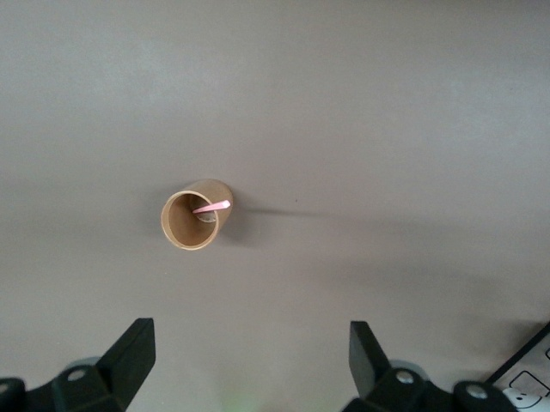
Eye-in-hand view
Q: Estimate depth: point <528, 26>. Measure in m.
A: 0.496 meters
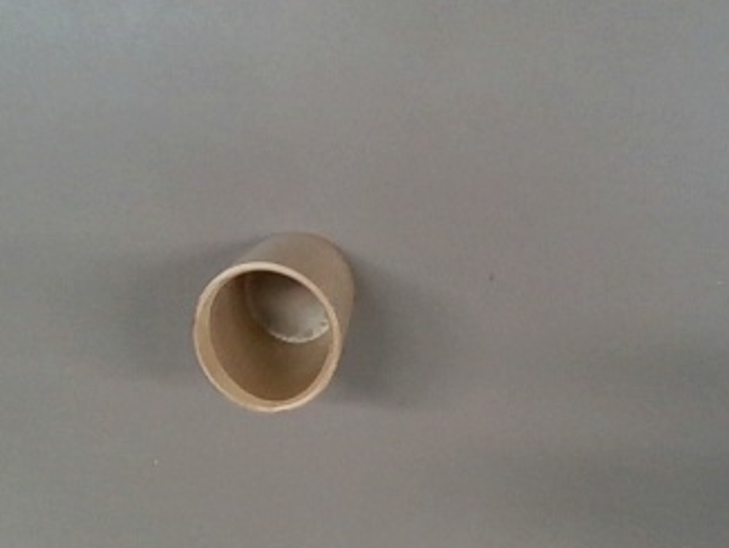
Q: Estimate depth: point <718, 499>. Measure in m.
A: 0.597 meters
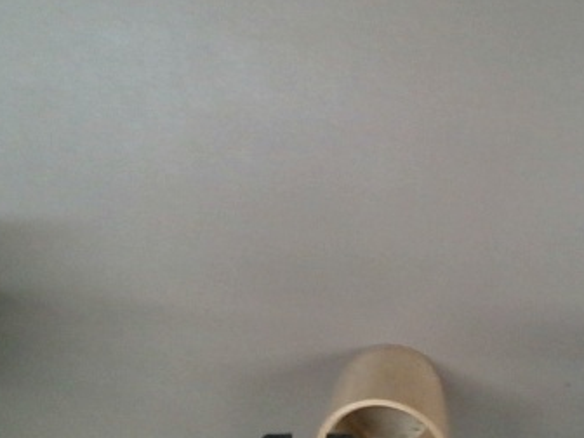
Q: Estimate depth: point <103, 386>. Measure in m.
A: 0.530 meters
